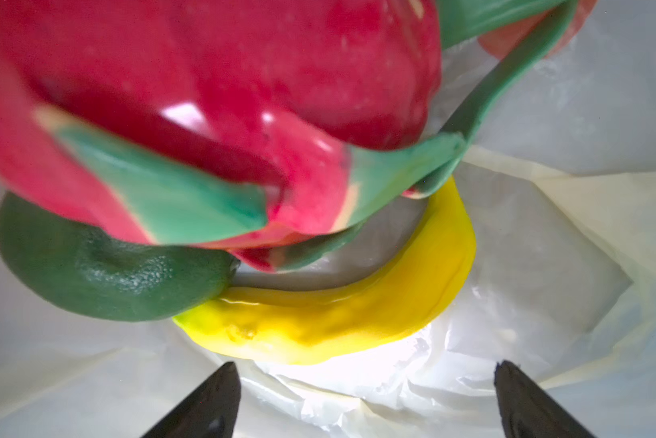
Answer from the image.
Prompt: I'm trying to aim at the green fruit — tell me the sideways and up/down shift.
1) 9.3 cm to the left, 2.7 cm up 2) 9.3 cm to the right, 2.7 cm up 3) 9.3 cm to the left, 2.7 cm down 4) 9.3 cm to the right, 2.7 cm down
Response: 1) 9.3 cm to the left, 2.7 cm up

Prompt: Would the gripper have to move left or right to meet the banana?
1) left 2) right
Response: 1) left

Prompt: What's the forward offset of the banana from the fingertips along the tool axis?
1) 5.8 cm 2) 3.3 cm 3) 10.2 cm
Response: 2) 3.3 cm

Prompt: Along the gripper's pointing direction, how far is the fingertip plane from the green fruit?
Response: 1.7 cm

